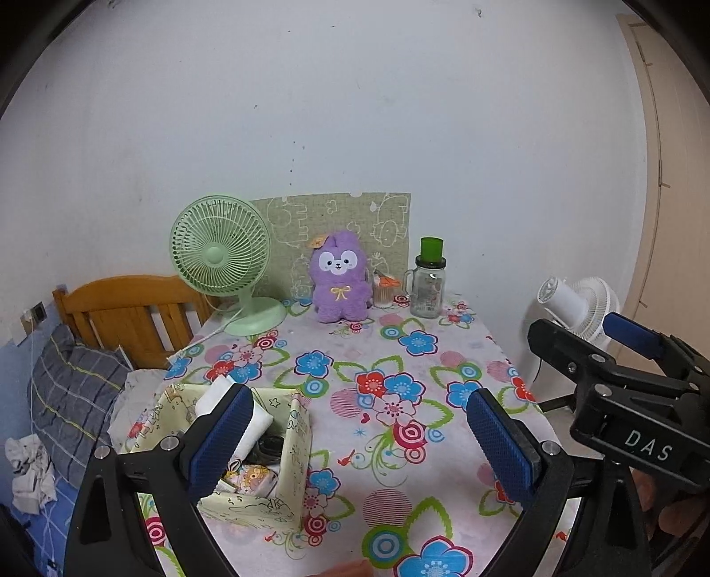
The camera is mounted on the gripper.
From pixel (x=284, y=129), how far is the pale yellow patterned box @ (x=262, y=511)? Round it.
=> I get 73 cm.
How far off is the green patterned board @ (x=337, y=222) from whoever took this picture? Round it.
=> I'd say 68 cm.
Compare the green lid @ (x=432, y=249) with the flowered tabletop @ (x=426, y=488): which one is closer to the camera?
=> The flowered tabletop is in front.
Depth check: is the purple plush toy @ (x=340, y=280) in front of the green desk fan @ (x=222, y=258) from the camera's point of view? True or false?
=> false
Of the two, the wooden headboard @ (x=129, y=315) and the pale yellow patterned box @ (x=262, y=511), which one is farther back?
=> Looks like the wooden headboard.
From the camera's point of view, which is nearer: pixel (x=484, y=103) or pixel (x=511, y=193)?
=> The closer one is pixel (x=484, y=103).
